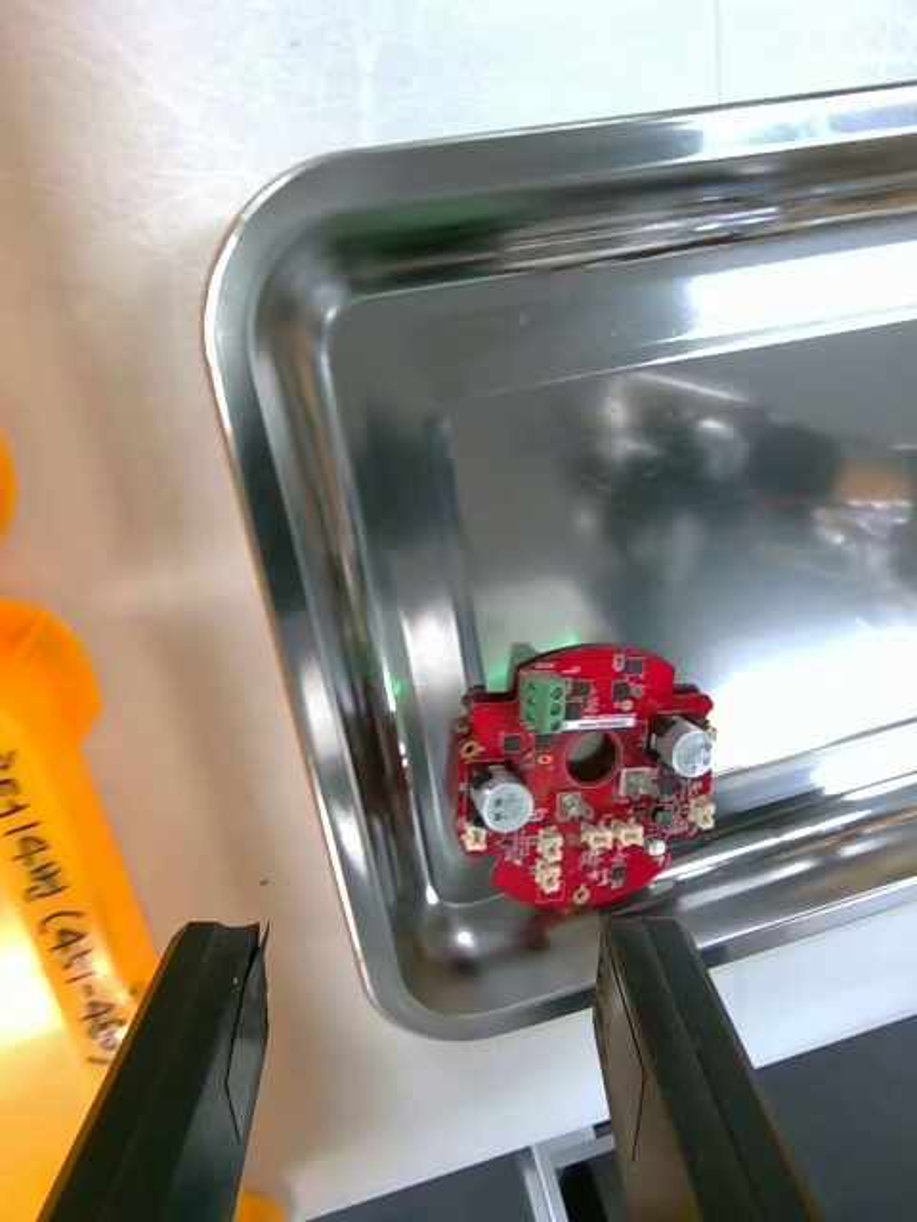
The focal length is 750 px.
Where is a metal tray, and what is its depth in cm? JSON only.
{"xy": [702, 392], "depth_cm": 22.2}
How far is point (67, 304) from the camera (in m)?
0.18
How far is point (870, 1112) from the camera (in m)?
0.36
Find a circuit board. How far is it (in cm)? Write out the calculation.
Position in the image: (581, 774)
Endpoints: (447, 777), (711, 777)
Apparent size = 711 − 447 = 264 px
Real size ≈ 9.1 cm
Distance from the camera = focal length × real size / apparent size = 750 × 9.1 / 264 = 25.9 cm
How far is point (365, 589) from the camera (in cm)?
21.8
